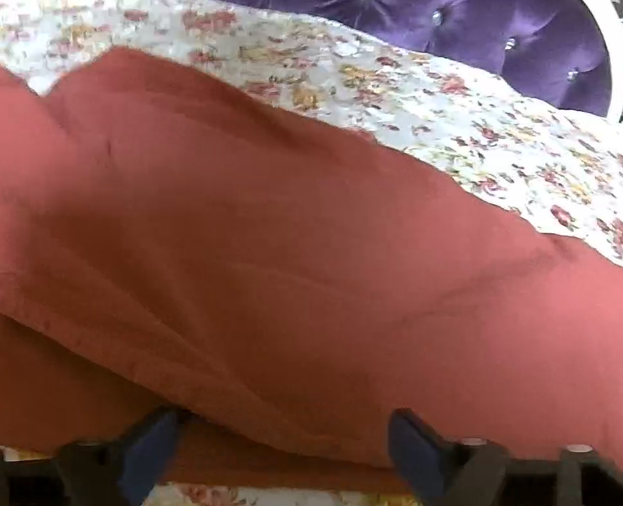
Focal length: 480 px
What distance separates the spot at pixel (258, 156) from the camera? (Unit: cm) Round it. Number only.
27

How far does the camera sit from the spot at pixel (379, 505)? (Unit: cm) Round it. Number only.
17

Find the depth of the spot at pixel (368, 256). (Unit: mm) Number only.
242

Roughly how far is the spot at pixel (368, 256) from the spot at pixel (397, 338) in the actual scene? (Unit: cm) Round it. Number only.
5

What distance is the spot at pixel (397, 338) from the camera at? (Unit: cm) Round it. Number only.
21

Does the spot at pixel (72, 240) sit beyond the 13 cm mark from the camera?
yes

